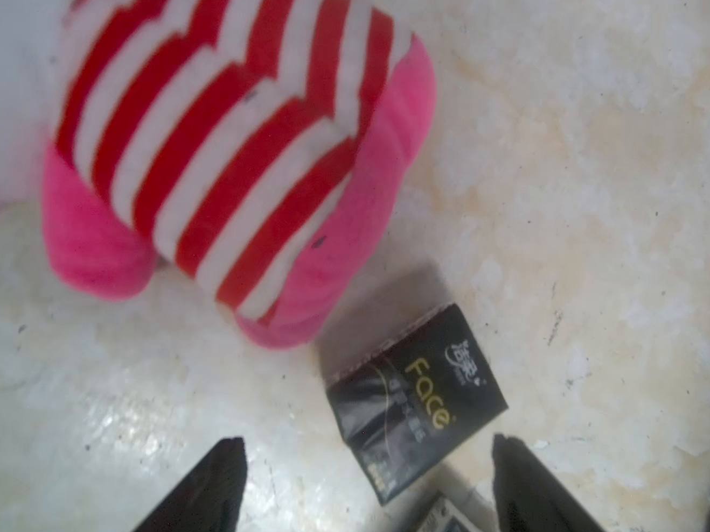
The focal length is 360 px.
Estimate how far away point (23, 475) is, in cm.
12.6
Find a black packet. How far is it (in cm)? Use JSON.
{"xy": [422, 396], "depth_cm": 13.7}
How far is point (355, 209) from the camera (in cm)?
8.4
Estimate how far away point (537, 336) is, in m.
0.178
